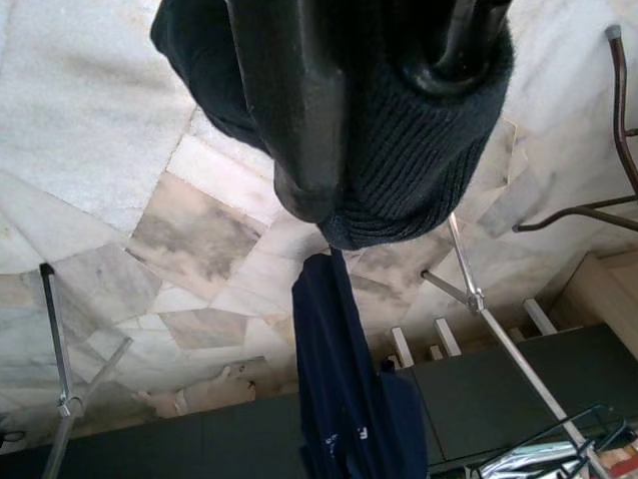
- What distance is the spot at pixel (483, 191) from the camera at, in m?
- 1.128 meters
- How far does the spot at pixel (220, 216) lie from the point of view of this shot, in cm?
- 101.0 centimeters
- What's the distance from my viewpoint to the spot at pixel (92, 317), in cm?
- 119.0 centimeters
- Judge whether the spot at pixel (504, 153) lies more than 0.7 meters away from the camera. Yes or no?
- yes
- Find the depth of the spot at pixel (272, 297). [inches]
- 50.9 inches
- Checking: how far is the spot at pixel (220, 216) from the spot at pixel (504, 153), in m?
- 0.745 meters
